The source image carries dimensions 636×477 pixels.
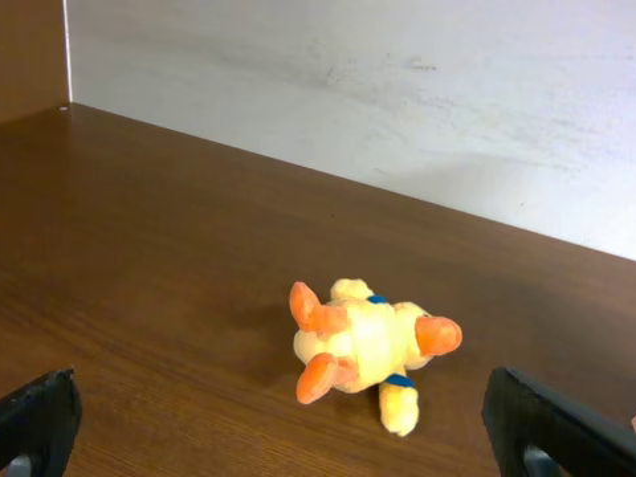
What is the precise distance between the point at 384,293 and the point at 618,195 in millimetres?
355

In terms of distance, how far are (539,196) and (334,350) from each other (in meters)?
0.432

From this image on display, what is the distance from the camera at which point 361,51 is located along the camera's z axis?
1.821 ft

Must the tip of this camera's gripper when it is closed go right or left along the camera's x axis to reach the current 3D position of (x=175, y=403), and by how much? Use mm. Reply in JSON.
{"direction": "left", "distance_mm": 84}

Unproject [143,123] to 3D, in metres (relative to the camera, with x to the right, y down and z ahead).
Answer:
(-0.277, -0.182, 0.664)

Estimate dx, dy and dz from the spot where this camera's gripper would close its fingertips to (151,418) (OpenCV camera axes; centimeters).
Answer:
(-9.6, 7.8, 16.5)

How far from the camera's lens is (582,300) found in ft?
1.590

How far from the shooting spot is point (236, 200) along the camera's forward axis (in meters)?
0.515

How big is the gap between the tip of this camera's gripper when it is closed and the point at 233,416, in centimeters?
20.2

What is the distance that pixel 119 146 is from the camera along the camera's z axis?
57.6cm

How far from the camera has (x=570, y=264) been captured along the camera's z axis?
0.548 metres

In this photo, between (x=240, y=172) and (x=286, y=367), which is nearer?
(x=286, y=367)

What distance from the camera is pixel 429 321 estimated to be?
325 mm

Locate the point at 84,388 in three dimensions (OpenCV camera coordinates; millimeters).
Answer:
(-151, 97, 266)

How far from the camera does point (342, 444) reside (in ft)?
0.903

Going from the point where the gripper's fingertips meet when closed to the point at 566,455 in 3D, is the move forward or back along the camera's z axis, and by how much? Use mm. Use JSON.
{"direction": "back", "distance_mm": 22}

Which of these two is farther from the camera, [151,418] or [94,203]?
[94,203]

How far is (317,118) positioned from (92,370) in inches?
17.46

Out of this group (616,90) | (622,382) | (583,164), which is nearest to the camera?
(622,382)

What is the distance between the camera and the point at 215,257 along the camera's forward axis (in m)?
0.412

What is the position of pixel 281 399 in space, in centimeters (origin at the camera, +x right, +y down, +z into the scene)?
(-2.5, 11.0, 29.3)

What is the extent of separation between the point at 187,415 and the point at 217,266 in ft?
0.522

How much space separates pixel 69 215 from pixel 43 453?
0.400m

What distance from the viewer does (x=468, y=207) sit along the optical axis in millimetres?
611

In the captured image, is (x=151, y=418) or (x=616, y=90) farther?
(x=616, y=90)

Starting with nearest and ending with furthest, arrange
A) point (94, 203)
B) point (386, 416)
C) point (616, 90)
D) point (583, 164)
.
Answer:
point (386, 416)
point (94, 203)
point (616, 90)
point (583, 164)

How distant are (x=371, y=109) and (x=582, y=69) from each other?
241 millimetres
